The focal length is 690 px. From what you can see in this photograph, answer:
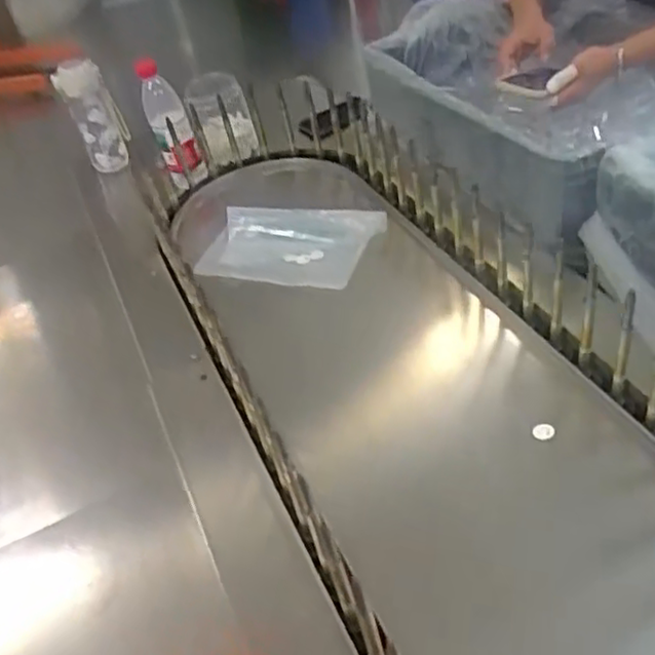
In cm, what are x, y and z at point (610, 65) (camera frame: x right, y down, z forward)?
(42.5, -39.4, 104.5)

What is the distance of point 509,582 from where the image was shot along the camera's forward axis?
0.71m

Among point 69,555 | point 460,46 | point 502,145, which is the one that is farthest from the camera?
point 69,555

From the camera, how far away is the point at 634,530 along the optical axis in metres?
0.64

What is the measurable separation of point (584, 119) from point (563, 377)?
0.51 meters

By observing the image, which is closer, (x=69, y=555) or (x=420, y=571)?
(x=420, y=571)

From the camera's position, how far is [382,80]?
3.634ft

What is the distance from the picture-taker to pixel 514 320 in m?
0.83

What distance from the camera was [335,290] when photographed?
94.2 cm

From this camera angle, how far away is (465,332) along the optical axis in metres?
0.88

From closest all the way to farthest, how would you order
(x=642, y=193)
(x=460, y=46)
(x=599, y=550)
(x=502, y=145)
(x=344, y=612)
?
(x=344, y=612) < (x=599, y=550) < (x=642, y=193) < (x=502, y=145) < (x=460, y=46)

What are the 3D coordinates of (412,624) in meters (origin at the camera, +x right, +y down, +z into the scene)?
(0.091, 0.321, 0.749)

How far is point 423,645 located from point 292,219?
602 millimetres

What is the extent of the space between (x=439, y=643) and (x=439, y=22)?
0.92 metres

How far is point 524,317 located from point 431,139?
1.158ft

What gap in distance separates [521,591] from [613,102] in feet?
2.43

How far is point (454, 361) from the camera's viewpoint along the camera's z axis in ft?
2.89

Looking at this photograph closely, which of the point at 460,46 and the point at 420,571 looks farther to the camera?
the point at 460,46

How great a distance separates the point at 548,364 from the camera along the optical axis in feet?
2.58

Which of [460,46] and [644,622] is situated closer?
[644,622]

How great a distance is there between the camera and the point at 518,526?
722 mm

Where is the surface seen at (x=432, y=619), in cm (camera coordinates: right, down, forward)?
(11.2, 31.2, 74.2)

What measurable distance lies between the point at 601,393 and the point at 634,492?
11.4 centimetres
